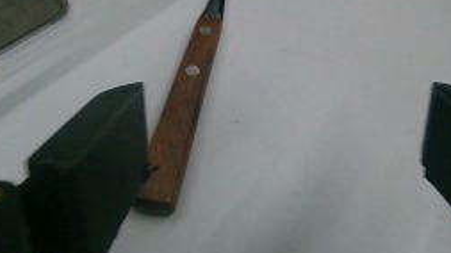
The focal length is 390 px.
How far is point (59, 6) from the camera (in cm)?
19.3
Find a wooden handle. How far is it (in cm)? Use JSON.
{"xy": [172, 139], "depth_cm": 15.0}
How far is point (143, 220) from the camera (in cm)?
13.8
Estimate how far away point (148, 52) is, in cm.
19.0
